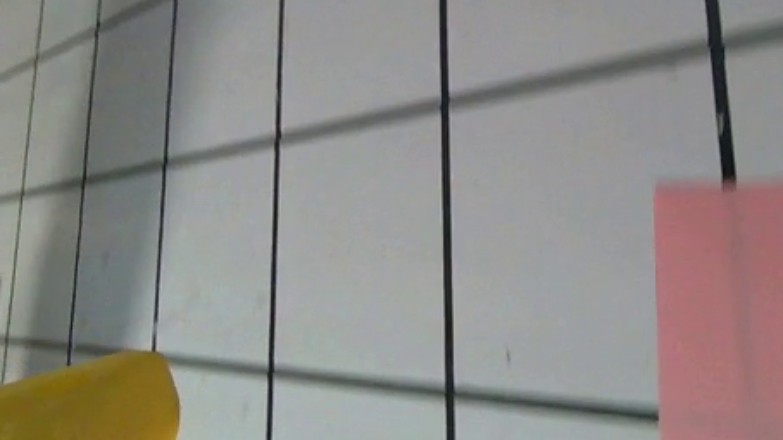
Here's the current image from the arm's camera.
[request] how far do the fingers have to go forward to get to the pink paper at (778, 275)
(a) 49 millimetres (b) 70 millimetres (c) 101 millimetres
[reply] (b) 70 millimetres
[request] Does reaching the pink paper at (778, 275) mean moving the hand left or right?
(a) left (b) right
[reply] (b) right
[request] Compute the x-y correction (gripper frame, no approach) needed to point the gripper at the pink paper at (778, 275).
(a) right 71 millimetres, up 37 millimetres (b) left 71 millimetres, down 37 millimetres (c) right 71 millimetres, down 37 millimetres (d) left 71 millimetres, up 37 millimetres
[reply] (c) right 71 millimetres, down 37 millimetres
